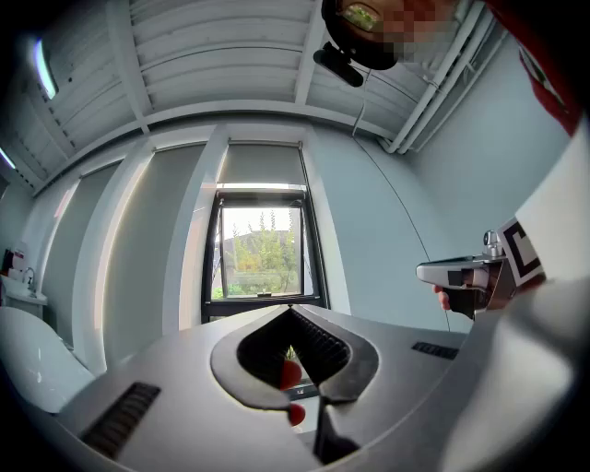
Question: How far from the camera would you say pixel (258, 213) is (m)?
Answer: Pixel (258, 213) sits about 1.103 m away.

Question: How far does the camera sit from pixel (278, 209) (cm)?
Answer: Around 114.0 cm.

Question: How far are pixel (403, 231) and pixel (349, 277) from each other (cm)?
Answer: Roughly 58.1 cm in a straight line.

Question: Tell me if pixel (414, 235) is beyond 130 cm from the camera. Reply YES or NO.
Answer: NO.

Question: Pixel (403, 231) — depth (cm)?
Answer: Close to 82.3 cm.

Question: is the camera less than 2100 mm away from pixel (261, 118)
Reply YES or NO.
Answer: YES.

